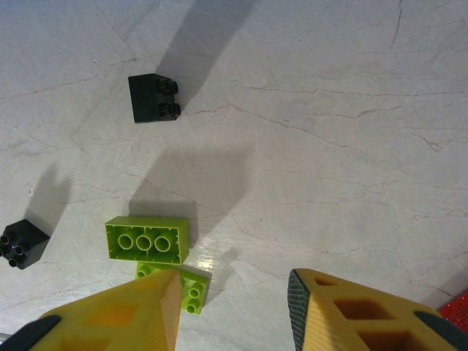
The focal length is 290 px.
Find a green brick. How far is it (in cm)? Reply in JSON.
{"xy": [142, 239], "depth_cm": 23.2}
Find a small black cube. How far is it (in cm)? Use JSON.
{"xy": [153, 91], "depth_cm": 19.0}
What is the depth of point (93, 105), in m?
0.235
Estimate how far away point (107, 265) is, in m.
0.265
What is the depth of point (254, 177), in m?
0.221
